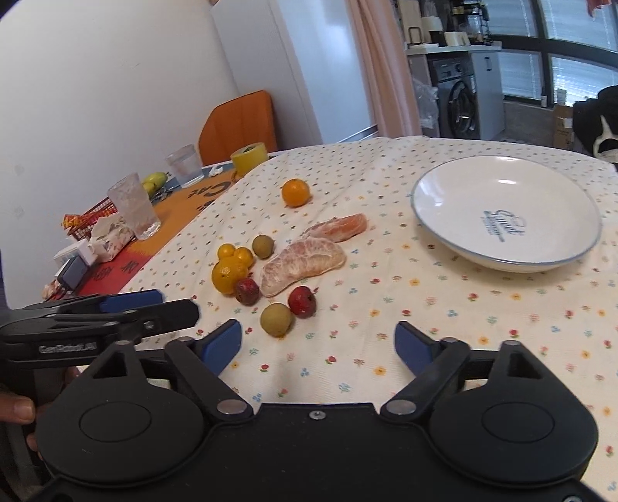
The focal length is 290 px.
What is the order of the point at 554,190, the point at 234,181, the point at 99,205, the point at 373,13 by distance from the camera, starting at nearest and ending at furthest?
1. the point at 554,190
2. the point at 234,181
3. the point at 99,205
4. the point at 373,13

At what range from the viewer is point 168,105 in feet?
3.566

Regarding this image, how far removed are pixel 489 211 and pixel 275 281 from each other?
241 mm

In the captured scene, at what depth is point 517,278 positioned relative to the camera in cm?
19.9

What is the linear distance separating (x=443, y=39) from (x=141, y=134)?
1.896m

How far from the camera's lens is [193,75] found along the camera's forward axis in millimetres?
1099

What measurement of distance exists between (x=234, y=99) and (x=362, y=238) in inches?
47.22

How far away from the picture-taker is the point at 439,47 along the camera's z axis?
1222 mm

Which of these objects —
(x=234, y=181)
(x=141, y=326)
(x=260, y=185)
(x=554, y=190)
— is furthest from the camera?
(x=234, y=181)

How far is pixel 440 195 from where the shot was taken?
0.972 feet

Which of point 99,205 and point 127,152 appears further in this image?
point 127,152

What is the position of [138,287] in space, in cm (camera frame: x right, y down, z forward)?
(-26.2, 4.7, 36.3)

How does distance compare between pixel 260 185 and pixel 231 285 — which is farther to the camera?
pixel 260 185

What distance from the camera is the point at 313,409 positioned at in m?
0.058

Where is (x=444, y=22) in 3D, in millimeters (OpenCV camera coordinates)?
(1154, -2110, 1775)

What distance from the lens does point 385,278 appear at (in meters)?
0.252

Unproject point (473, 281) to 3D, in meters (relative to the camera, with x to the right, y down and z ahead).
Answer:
(0.130, 0.022, 0.215)

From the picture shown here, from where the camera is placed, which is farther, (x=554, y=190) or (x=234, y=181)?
(x=234, y=181)

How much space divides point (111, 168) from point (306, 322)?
1274 mm

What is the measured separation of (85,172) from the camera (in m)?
0.920

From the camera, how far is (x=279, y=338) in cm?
23.3

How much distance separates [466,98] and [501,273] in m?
1.887

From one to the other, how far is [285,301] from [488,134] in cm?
237.4
